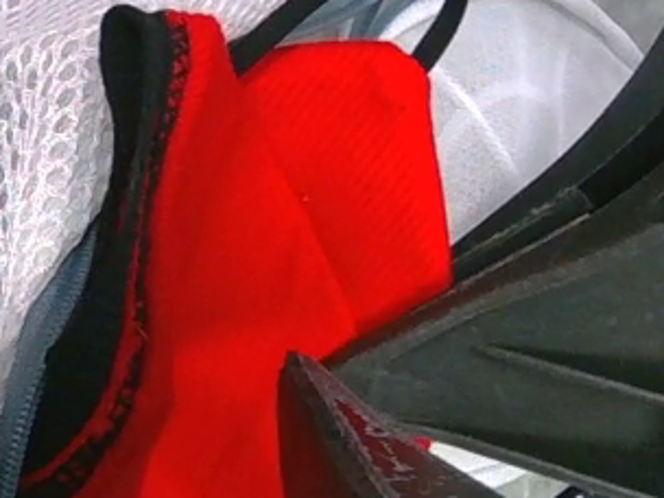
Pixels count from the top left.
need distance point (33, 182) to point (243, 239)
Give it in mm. That's roughly 54 mm.
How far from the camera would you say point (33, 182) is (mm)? Close to 134 mm.
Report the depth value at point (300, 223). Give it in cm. About 19.1 cm from the camera.
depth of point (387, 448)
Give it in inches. I'd estimate 4.1 in.
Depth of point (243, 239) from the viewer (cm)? It's 18.0 cm away.
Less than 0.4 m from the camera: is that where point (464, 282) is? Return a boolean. true
